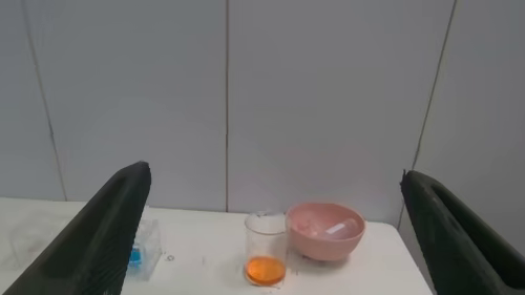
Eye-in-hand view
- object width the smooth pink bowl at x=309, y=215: 147 millimetres
